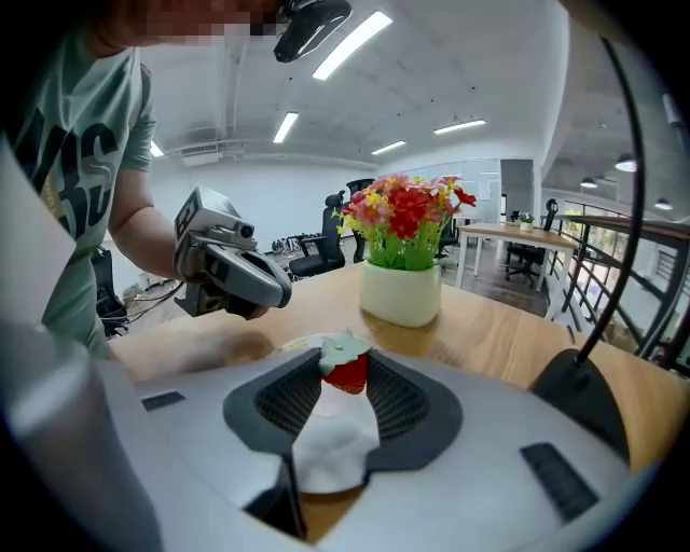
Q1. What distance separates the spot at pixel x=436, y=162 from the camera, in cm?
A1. Somewhere near 400cm.

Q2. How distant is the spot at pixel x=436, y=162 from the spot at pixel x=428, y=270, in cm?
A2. Close to 569cm.

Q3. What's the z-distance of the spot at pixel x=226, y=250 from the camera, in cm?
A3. It's 16cm away.

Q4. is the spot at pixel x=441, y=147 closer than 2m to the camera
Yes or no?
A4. no

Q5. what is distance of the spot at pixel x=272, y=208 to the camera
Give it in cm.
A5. It's roughly 433cm from the lens.

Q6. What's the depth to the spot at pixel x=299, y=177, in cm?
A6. The depth is 454cm.

